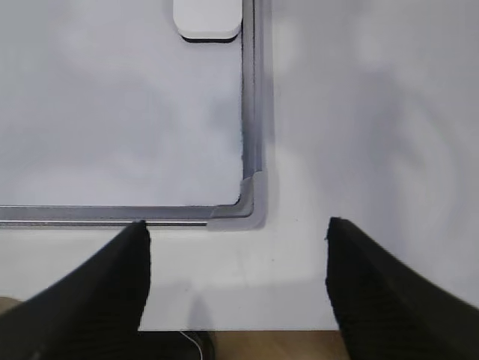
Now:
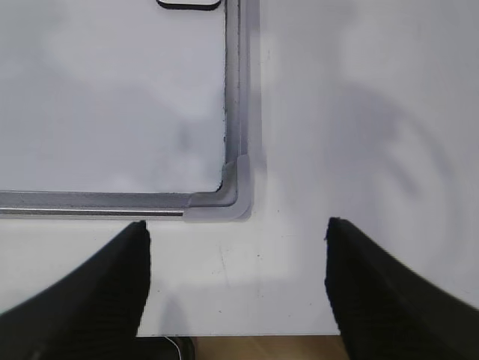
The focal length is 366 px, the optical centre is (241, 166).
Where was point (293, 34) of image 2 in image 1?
[302, 62]
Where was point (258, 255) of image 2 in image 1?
[272, 260]
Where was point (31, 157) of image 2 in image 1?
[77, 176]
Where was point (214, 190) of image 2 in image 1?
[233, 203]
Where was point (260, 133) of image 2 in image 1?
[273, 152]
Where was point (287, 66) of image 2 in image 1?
[297, 90]
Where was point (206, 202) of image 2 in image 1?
[226, 213]
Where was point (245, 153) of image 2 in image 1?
[260, 169]
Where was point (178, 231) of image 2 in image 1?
[202, 238]
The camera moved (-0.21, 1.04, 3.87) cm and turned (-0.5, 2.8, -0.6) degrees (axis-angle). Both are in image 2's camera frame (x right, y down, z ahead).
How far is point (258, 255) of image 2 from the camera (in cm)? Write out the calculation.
Match in image 1: (272, 260)
Lens distortion: small
Corrected for the turn = (272, 260) rotated by (0.5, -2.8, 0.6) degrees = (253, 257)
Parallax in x = 253 − 258 = -5 px, too small to triangulate
Depth ≈ 26.9 cm
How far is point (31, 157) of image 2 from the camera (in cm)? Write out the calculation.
Match in image 1: (77, 176)
Lens distortion: small
Corrected for the turn = (77, 176) rotated by (0.5, -2.8, 0.6) degrees = (55, 171)
Parallax in x = 55 − 31 = 24 px
Pixels from centre = 55 − 241 = -186 px
Depth = (focal length × move right − pixels from centre × move ahead) ÷ parallax = (366 × (-0.21) − (-186) × 3.87) ÷ 24 = (-76.86 − (-719.82)) ÷ 24 = 642.96 ÷ 24 = 26.8 cm
